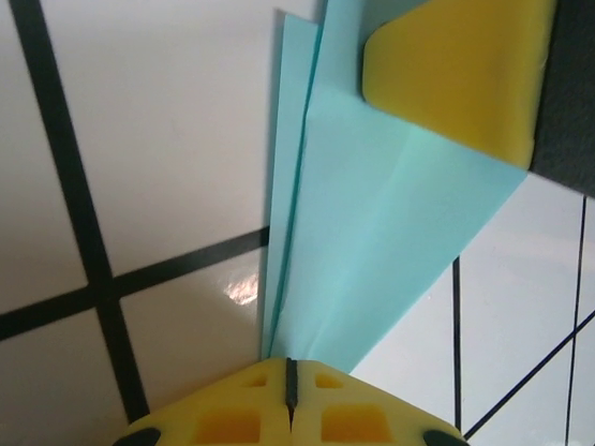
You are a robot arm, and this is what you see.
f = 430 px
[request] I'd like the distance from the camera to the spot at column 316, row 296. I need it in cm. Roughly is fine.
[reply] Approximately 10 cm.
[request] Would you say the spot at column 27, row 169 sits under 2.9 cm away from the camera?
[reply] no
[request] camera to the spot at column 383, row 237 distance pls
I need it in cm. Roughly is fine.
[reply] Estimated at 11 cm.
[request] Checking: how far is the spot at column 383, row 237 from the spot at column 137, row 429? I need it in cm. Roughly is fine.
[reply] The distance is about 7 cm.
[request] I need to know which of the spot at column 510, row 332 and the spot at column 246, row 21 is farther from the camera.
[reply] the spot at column 510, row 332
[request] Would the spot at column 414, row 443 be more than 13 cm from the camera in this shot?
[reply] no
